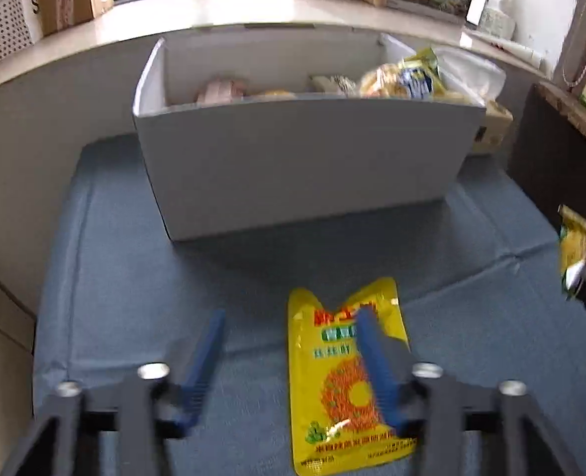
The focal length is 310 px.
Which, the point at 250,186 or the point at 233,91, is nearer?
the point at 250,186

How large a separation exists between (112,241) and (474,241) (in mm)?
351

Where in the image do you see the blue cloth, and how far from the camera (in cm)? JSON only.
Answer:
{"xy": [138, 286], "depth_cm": 21.8}

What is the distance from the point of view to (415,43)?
0.355 metres

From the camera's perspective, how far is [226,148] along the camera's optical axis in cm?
19.2

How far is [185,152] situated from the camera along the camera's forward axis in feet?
0.609

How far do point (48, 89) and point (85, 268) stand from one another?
9.80 inches

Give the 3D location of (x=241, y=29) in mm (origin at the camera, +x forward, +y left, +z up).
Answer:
(295, 61, 244)

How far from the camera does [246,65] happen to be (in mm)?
328

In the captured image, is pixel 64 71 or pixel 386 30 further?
pixel 386 30

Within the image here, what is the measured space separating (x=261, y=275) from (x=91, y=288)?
145mm

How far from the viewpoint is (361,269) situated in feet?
0.807

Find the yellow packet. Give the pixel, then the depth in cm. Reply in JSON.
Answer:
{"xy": [348, 391], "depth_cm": 16.8}

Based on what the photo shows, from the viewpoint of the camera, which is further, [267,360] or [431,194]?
[431,194]

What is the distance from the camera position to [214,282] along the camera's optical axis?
22.8 cm

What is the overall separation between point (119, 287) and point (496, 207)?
40.6cm

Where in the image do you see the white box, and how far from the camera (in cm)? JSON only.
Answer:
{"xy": [297, 167], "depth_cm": 22.2}

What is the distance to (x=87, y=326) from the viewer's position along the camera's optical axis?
7.49 inches

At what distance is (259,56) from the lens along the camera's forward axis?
0.324 meters

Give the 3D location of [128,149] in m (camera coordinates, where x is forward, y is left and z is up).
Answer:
(0.330, 0.205, 0.109)
